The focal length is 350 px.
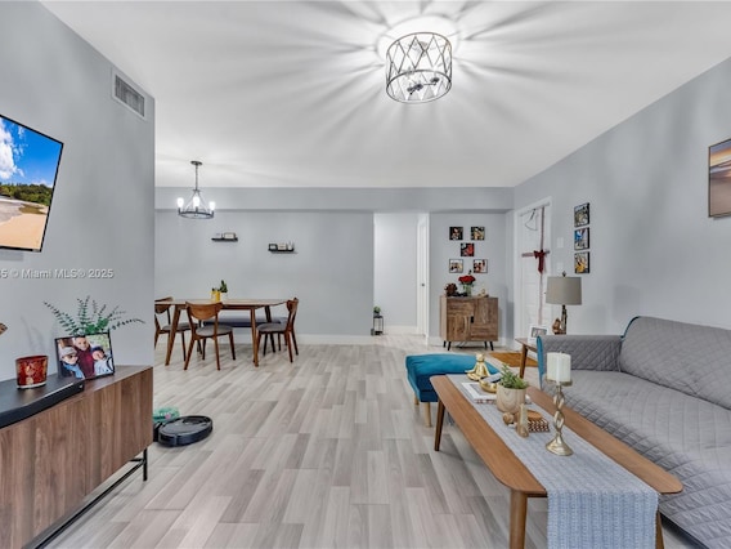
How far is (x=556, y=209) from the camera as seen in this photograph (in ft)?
14.4

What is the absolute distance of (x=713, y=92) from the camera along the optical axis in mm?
2416

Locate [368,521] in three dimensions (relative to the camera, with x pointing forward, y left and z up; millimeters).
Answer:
(1711, -14, -1196)

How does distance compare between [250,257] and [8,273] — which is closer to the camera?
[8,273]

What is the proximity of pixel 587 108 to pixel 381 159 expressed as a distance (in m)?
2.11

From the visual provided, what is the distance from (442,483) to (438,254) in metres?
4.43

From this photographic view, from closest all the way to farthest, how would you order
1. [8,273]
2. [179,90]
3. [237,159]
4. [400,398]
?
[8,273], [179,90], [400,398], [237,159]

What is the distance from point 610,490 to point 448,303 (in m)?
4.36

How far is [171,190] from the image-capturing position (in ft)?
19.2

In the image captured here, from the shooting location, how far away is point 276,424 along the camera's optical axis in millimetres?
2795

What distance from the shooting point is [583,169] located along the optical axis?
3850mm

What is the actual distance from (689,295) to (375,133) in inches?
113

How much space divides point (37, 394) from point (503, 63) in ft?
10.0

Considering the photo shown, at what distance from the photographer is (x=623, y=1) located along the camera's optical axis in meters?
1.81

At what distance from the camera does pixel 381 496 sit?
74.5 inches

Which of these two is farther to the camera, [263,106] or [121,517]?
[263,106]

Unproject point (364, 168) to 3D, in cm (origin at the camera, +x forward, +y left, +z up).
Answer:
(465, 1, 141)

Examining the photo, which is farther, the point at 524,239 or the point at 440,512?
the point at 524,239

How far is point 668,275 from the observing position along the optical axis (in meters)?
2.76

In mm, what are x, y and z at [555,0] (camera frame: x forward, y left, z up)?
(1788, -955, 1380)

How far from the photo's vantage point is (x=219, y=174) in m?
5.02

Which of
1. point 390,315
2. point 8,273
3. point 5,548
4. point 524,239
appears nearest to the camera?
point 5,548

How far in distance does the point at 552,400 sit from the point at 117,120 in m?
3.38
